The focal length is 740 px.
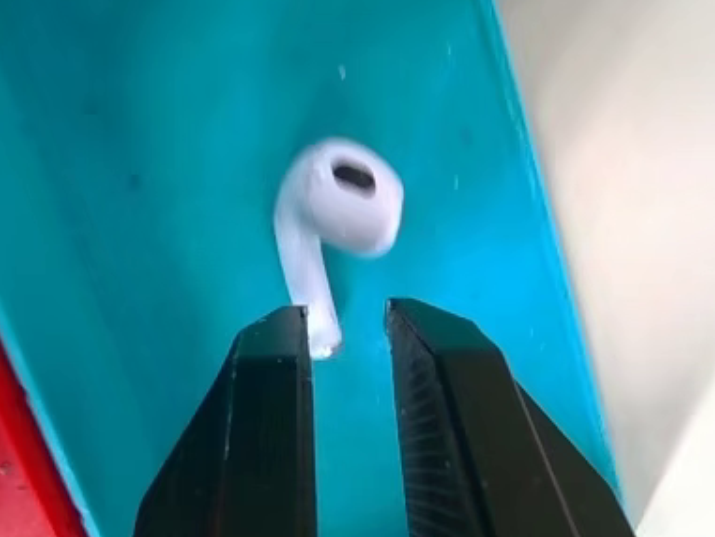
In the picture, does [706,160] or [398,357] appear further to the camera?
[706,160]

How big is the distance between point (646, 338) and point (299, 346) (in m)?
0.10

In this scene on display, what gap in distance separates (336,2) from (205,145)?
3.4 centimetres

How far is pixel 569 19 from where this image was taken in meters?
0.14

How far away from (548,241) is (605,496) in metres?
0.09

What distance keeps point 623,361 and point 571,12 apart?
0.07 m

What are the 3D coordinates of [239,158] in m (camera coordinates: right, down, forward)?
(-0.021, -0.020, 0.130)

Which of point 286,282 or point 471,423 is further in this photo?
point 286,282

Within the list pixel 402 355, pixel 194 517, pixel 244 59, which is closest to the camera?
pixel 194 517

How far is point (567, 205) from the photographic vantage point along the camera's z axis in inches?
5.77

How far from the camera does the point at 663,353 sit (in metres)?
0.16

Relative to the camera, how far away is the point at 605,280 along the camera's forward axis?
152 millimetres

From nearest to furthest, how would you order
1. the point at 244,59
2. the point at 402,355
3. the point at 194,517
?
the point at 194,517, the point at 402,355, the point at 244,59

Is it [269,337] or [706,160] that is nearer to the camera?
[269,337]

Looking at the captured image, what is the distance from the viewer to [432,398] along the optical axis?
76 millimetres

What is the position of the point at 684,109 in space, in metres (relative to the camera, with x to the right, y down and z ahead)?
(0.064, -0.031, 0.149)

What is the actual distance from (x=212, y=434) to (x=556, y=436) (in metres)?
0.03

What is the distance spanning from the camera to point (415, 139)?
0.13 metres

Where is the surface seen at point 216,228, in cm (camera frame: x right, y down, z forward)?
(-2.6, -0.7, 13.2)

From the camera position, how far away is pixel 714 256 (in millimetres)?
157

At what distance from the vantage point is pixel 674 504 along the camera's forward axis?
0.17m

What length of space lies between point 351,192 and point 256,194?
18mm

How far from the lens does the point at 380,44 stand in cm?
13.0
